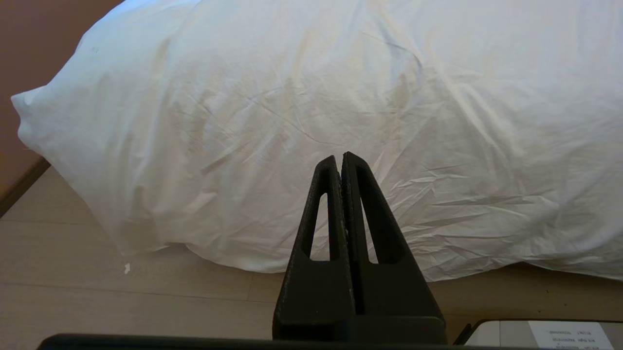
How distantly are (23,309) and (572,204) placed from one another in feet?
3.885

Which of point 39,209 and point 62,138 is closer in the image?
point 62,138

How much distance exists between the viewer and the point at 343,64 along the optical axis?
42.7 centimetres

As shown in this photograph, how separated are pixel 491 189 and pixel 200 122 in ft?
1.366

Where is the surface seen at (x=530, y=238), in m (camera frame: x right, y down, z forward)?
(0.319, 0.090, 0.469)

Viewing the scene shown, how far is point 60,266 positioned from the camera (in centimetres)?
87.1

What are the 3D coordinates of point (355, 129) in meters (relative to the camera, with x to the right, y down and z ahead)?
(0.055, -0.066, 0.431)

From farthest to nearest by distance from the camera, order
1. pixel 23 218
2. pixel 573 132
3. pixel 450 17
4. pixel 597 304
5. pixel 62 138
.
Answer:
pixel 23 218 > pixel 597 304 > pixel 62 138 > pixel 450 17 > pixel 573 132

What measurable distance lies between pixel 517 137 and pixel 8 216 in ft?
4.522

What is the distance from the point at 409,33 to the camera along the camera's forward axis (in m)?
0.430

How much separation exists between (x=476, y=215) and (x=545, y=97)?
0.579ft

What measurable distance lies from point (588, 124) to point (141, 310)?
3.071 feet

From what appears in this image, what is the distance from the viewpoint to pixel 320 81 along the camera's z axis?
0.428 m

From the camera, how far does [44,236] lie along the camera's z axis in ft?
3.082

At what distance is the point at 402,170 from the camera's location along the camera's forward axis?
0.452 metres

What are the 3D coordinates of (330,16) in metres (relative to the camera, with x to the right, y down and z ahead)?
(0.024, -0.231, 0.456)

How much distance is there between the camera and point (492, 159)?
410 mm

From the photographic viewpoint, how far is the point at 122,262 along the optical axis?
86.1cm

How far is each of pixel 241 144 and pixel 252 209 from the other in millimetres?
106

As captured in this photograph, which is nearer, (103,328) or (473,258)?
(473,258)

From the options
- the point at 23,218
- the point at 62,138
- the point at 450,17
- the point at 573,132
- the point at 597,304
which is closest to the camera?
the point at 573,132

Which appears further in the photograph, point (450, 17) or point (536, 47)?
point (450, 17)

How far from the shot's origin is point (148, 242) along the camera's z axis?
65.3 centimetres
